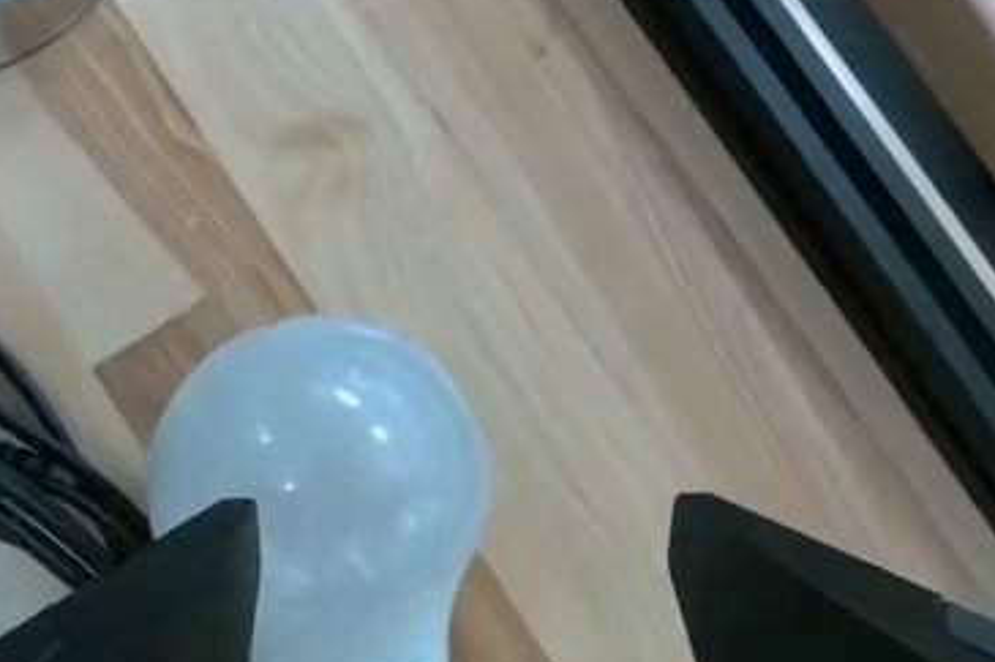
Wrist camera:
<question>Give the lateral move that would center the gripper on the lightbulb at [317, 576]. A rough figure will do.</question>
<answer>2cm to the left.</answer>
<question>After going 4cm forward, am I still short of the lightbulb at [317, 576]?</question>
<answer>No.</answer>
